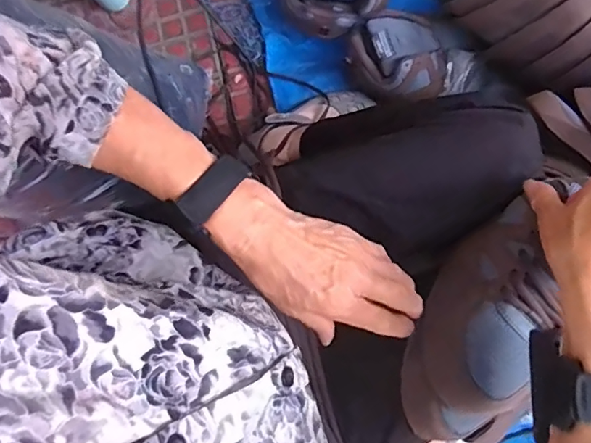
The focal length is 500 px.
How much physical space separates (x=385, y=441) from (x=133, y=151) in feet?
0.935

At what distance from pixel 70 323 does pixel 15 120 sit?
0.435ft

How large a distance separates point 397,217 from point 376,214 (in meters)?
0.018

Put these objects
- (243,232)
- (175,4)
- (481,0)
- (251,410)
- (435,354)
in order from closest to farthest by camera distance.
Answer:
(251,410) → (243,232) → (435,354) → (481,0) → (175,4)

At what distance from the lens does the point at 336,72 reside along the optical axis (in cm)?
82.0

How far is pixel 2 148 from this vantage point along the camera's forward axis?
298 millimetres

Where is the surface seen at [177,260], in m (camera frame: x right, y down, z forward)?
(-0.084, 0.027, 0.390)

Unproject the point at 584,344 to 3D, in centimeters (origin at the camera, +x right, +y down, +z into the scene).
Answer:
(15.3, 6.4, 25.3)

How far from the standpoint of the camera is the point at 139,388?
267 mm

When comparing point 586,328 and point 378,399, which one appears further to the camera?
point 378,399

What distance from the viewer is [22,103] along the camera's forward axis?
297mm

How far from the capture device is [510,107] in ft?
1.371

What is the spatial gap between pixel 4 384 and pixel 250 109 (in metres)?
0.629

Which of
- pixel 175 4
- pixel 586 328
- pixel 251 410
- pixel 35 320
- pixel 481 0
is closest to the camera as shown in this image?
pixel 35 320

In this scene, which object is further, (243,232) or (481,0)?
(481,0)

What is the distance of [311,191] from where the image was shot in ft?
1.343

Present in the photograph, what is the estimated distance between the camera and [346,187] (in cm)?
40.6

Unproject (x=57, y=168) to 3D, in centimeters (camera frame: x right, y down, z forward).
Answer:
(-25.2, -6.1, 57.5)

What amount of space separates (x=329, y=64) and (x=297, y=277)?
1.861 ft

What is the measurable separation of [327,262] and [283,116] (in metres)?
0.399

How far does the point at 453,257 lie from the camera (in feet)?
1.327

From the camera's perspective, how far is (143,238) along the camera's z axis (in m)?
0.395

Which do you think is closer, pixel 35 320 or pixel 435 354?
pixel 35 320
